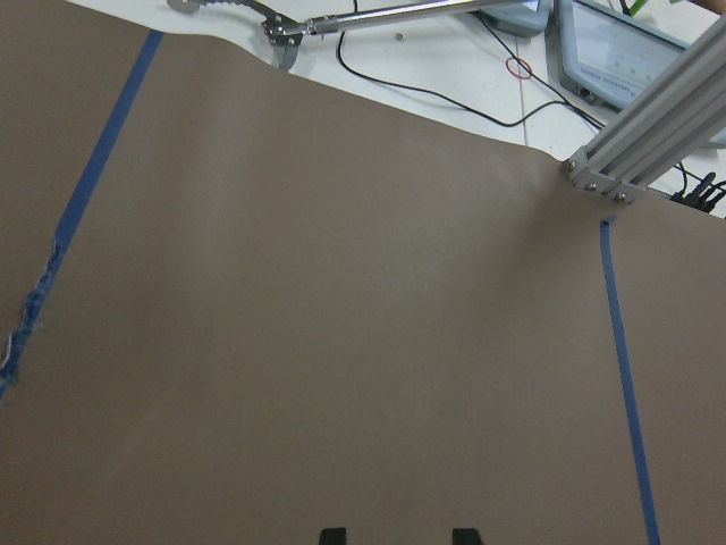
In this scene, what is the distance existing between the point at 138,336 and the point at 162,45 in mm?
232

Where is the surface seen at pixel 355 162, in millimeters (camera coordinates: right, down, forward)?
(-6, -87, 406)

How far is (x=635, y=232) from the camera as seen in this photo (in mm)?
477

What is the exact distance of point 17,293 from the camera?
0.935 ft

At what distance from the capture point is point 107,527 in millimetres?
250

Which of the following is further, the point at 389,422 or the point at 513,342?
the point at 513,342

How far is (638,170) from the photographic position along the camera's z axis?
0.449 m

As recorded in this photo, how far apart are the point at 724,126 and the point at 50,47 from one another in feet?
1.623

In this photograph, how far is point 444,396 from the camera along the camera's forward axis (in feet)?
1.108

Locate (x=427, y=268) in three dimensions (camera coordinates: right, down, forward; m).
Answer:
(0.046, -0.005, 0.382)

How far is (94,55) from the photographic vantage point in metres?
0.374

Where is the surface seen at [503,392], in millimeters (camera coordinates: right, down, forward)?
(94, 78, 354)

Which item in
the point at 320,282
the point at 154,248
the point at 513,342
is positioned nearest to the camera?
the point at 154,248

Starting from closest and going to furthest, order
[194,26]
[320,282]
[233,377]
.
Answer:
[233,377]
[320,282]
[194,26]

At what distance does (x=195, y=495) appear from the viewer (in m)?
0.268

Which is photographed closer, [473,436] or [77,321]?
[77,321]

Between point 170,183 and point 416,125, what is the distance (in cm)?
21.1

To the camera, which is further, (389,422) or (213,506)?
(389,422)

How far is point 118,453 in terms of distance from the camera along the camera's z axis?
0.266 meters

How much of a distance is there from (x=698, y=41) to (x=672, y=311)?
211 mm

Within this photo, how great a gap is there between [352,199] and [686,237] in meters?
0.333

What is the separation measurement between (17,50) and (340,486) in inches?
13.97

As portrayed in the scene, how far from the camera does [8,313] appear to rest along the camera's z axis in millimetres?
279
